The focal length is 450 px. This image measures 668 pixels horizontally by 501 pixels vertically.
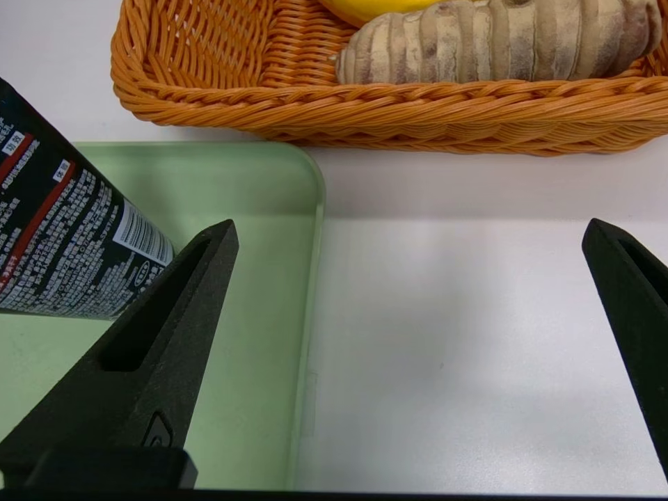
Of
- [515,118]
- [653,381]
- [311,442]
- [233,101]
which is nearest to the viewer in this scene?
[653,381]

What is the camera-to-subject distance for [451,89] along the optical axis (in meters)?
0.170

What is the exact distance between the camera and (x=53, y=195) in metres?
0.174

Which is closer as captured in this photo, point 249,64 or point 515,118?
point 515,118

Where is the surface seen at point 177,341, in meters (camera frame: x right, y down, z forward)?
(-0.028, 0.016, 0.084)

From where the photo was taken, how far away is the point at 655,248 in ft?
0.734

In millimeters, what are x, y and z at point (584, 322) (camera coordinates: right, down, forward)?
(127, 37, 219)

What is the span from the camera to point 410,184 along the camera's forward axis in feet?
0.859

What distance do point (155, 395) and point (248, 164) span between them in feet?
0.699

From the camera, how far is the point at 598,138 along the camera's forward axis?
215mm

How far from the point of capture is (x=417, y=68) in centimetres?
19.9

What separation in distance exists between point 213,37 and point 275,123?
0.337 feet

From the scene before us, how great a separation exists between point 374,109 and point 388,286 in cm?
10.2

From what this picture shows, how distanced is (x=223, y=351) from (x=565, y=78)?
217 millimetres

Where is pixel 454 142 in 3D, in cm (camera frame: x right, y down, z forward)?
(6.7, -6.0, 24.5)

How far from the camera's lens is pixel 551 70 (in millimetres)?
195

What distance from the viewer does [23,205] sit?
16.8cm

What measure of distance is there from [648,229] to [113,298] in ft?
0.879

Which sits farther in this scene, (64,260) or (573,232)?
(573,232)

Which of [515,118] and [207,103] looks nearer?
[515,118]

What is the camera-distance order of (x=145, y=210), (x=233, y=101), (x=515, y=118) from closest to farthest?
(x=515, y=118), (x=233, y=101), (x=145, y=210)

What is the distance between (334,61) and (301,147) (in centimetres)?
5.7

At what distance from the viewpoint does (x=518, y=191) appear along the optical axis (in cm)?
24.8
